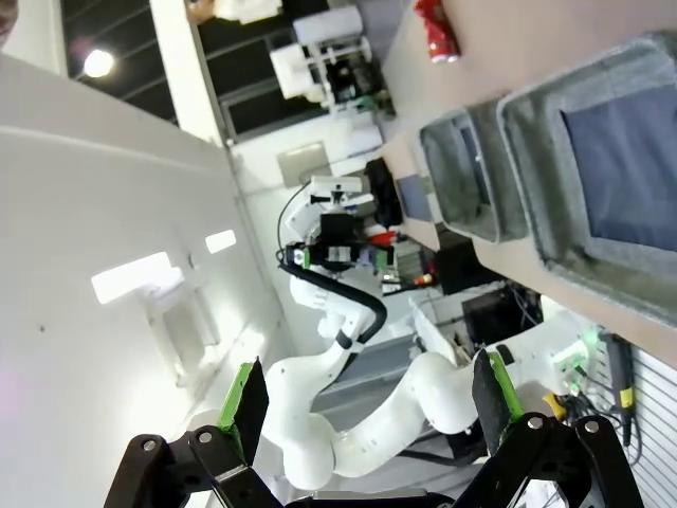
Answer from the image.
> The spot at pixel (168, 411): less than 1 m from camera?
nope
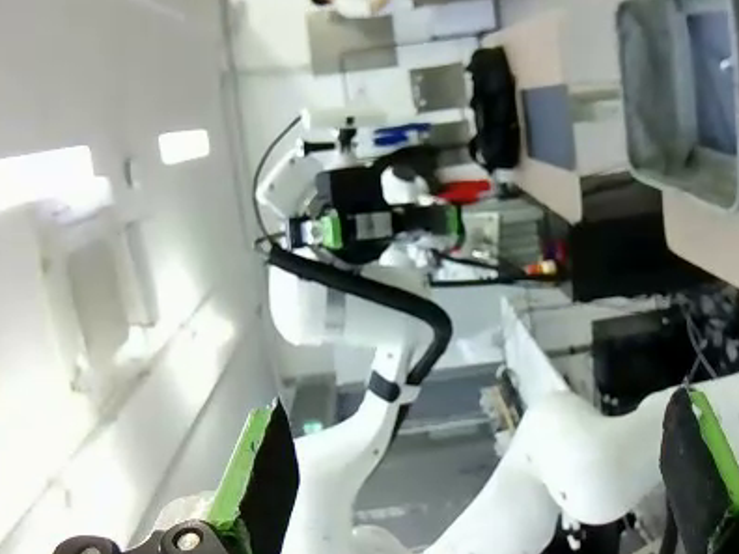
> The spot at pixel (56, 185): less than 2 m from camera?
nope
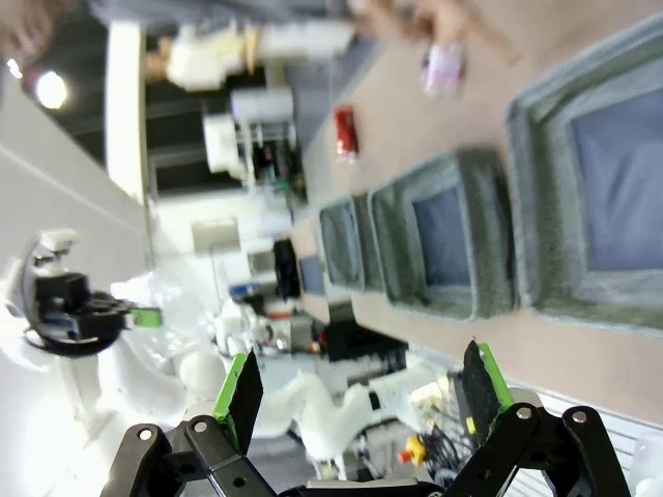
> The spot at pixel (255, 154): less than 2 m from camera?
nope
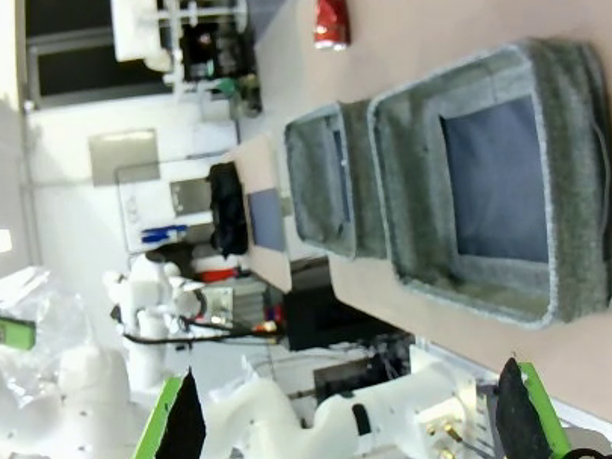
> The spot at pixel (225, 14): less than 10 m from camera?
yep
